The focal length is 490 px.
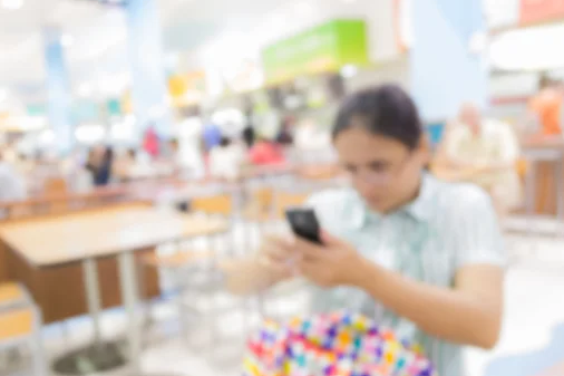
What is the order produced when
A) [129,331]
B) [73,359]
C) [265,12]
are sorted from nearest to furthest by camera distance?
[129,331] < [73,359] < [265,12]

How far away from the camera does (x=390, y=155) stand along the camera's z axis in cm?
107

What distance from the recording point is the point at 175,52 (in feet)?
53.3

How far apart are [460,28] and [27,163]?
12486 mm

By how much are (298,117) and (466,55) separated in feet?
23.9

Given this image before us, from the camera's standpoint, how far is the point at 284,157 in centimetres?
966

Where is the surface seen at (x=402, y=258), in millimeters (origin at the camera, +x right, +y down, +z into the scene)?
(272, 158, 1103)

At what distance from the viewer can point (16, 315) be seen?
2.69 meters

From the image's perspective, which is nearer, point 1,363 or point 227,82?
point 1,363

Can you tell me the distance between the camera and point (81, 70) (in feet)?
63.6

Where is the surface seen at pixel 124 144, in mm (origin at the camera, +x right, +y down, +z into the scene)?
(-6237, -1716, 19393)

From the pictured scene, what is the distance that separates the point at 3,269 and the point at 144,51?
623 centimetres

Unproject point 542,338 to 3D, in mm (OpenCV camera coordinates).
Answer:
(1689, 977, 3169)

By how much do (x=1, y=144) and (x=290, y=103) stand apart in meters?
12.1

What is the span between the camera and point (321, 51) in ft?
33.2

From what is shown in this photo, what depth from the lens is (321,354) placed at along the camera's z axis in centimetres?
86

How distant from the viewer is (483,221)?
1.09 meters

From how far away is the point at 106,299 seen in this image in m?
4.17

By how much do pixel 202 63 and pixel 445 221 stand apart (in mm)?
14708

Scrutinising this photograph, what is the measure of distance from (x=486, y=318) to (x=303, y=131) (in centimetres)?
1009

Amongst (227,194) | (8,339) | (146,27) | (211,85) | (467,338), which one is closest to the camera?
(467,338)

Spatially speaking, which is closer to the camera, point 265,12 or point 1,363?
point 1,363

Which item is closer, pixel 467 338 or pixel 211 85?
pixel 467 338
